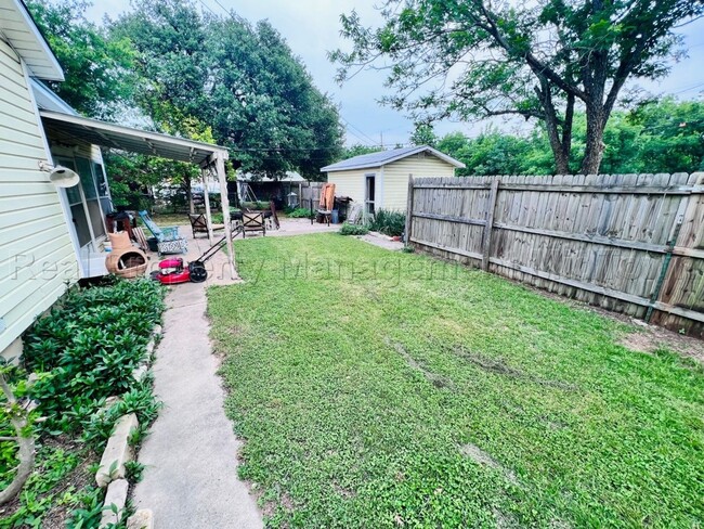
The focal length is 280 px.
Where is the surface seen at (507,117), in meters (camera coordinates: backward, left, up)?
(-9.46, -5.17, 4.88)

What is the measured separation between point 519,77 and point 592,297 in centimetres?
729

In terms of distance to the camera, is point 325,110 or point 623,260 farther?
point 325,110

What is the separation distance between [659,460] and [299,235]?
9353 millimetres

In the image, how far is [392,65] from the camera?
856 centimetres

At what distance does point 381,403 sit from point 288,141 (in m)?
18.5

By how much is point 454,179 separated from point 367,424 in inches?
227

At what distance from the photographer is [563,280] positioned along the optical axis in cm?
448

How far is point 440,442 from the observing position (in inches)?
77.7

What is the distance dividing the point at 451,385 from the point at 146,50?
69.5 ft

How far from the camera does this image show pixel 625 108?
361 inches

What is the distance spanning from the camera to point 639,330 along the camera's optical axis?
3488 millimetres

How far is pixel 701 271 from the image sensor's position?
124 inches

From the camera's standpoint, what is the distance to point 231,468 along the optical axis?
5.98 ft

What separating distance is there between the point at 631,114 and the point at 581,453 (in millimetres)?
12330

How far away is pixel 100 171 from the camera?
8461 millimetres

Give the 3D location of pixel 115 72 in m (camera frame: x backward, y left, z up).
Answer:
(-9.73, 8.10, 6.58)

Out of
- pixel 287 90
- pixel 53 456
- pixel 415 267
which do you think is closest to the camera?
pixel 53 456

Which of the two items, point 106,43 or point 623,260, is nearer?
point 623,260

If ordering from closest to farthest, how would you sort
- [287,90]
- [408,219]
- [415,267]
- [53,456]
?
1. [53,456]
2. [415,267]
3. [408,219]
4. [287,90]

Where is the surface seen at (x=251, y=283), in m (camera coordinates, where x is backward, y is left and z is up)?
(-5.28, 1.86, -0.35)

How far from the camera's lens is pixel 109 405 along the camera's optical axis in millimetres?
2205
